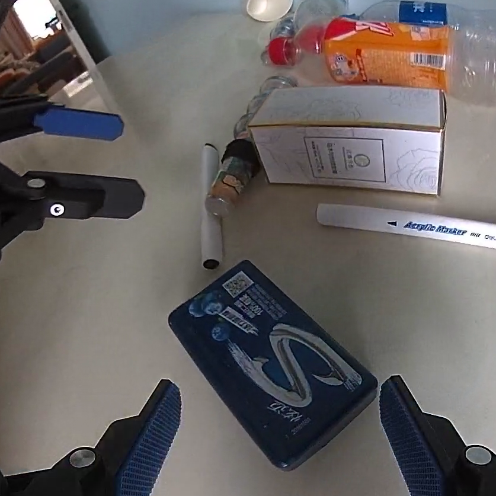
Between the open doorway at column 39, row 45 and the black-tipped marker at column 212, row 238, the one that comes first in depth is the black-tipped marker.
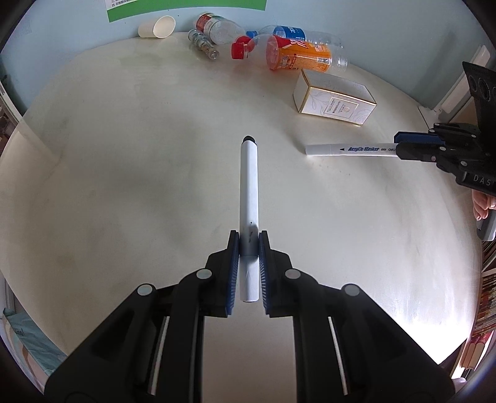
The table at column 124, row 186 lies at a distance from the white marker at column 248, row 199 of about 6.4 in.
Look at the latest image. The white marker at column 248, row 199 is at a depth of 5.5 in.
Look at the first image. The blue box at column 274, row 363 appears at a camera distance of 5.6 in.
